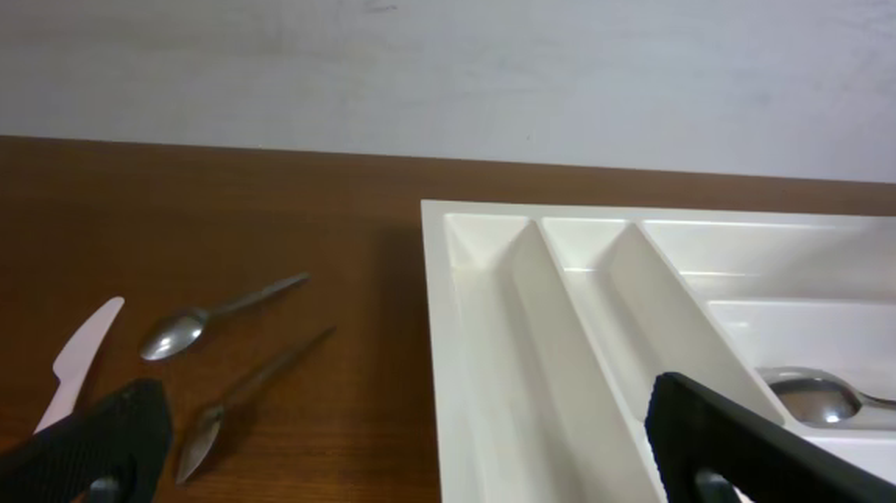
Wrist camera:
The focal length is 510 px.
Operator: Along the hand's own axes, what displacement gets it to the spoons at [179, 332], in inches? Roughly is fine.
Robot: left: 6 in, then down: 5 in, then forward: 7 in
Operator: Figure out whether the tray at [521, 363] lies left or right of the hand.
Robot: right
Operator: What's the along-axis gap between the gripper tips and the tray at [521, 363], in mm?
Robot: 197 mm
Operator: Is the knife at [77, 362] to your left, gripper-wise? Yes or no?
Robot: yes
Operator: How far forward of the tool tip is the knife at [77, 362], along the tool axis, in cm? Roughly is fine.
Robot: 17 cm
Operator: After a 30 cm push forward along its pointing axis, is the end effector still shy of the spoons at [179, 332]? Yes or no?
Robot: no
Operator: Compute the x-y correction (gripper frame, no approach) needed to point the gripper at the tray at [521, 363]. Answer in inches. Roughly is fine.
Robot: right: 3 in, then down: 6 in
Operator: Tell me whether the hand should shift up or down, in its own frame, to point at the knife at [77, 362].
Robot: down
